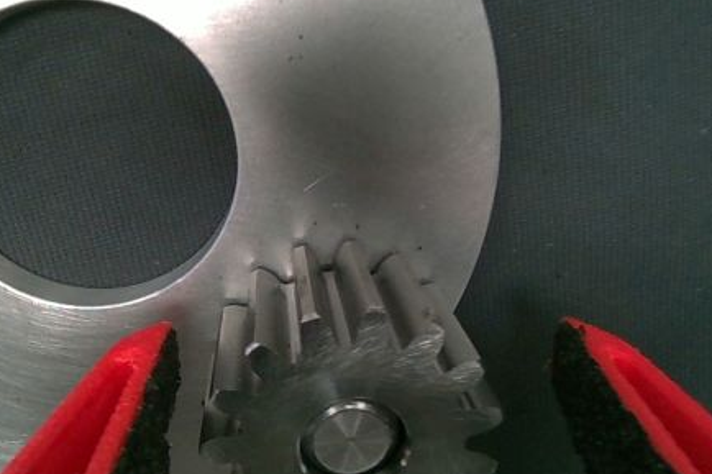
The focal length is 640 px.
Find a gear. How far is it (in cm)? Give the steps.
Location: (348, 401)
Endpoints: (212, 383), (491, 427)
Apparent span = √((491 − 212)² + (427 − 383)²) = 282 px
True span ≈ 3.8 cm
Distance from the camera = focal length × true span / apparent span = 640 × 3.8 / 282 = 8.6 cm
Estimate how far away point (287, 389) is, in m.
0.083
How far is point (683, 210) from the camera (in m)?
0.117
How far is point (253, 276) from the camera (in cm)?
10.6
